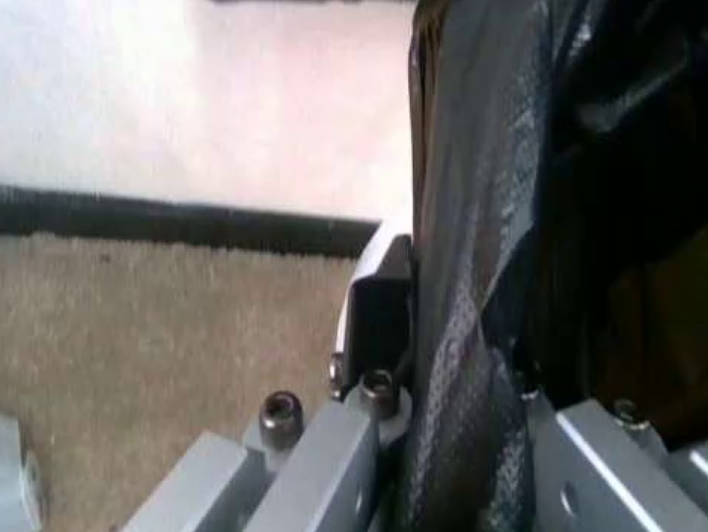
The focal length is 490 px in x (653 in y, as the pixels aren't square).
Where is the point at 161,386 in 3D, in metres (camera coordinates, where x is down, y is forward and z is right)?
(0.086, 0.472, -0.182)

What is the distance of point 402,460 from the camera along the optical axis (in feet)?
0.292

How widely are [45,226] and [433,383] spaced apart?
0.502 metres

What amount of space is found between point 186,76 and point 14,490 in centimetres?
26.3

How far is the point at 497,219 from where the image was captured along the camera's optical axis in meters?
0.085

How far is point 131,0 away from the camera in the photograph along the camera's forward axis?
1.090 feet

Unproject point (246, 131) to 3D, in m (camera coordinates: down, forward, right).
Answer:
(-0.088, 0.432, -0.094)

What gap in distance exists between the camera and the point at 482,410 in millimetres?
83

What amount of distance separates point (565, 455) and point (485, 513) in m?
0.016

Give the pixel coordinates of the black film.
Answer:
(463, 354)

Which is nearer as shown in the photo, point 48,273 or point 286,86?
point 286,86

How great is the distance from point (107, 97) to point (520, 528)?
1.309 feet

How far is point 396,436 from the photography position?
0.091m

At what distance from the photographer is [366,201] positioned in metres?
0.526

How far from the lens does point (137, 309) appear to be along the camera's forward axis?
491mm

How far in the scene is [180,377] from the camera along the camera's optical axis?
48.0cm

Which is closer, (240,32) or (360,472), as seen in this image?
(360,472)

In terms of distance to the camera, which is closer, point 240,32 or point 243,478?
point 243,478
